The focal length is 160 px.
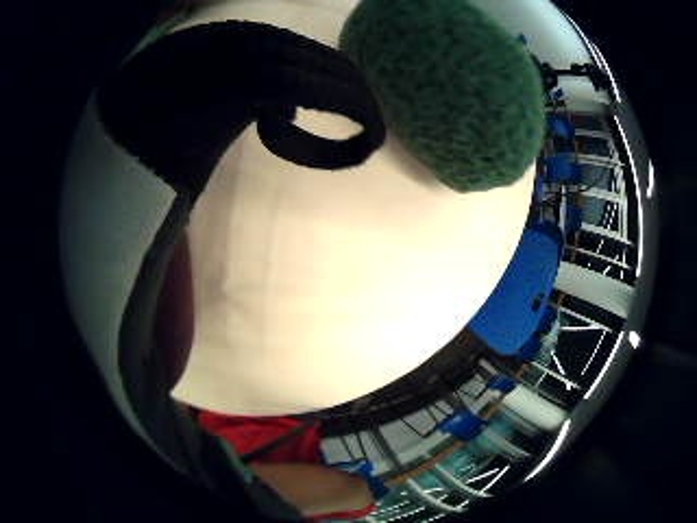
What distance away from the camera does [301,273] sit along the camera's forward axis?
9.3 centimetres

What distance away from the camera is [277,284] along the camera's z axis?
0.090m

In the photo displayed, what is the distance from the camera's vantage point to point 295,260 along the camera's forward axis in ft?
0.293

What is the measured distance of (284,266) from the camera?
0.088 m
